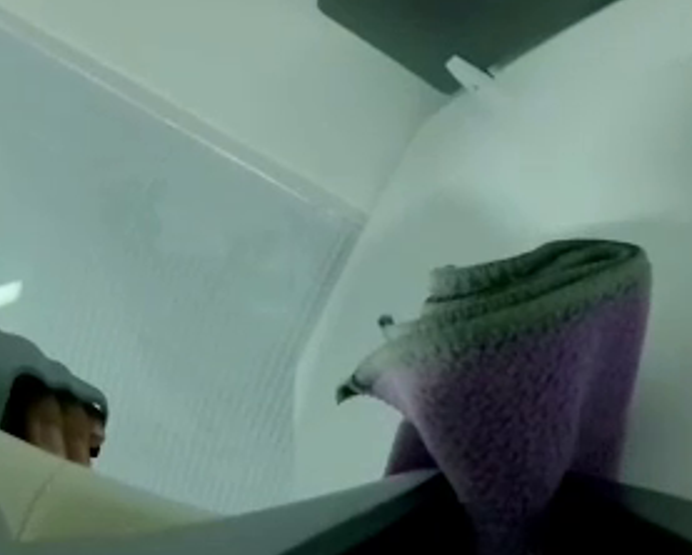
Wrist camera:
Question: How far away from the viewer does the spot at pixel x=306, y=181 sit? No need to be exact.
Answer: approximately 33 in

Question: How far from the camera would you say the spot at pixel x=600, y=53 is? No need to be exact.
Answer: approximately 8 in

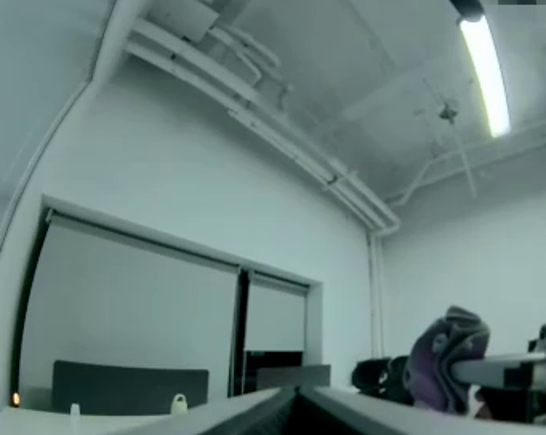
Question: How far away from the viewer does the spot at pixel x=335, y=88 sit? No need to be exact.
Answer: approximately 98 in

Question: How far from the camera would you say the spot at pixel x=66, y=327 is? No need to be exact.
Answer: approximately 39 in

